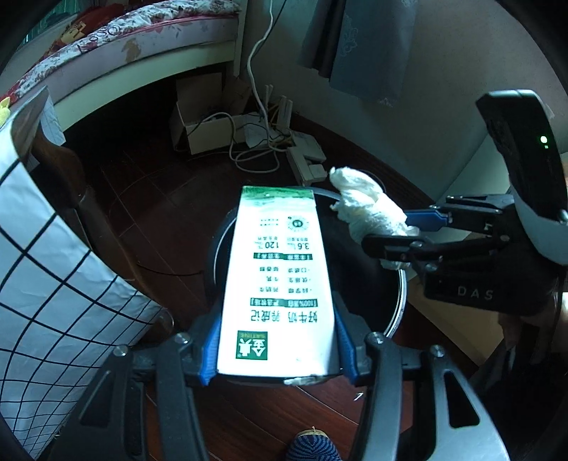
1. Along the optical axis, what's the offset from the wad located at (369, 209) to point (118, 244) in millimetres? Digits only.
232
2. distance camera the power strip located at (305, 163)
Measure in millimetres. Digits only.
606
3. Along the viewing direction, how far away is point (331, 118) in millimetres? Digits only.
667
4. Distance from camera: which is greater, the round black trash bin located at (399, 309) or the dark wooden floor located at (142, 184)?
dark wooden floor
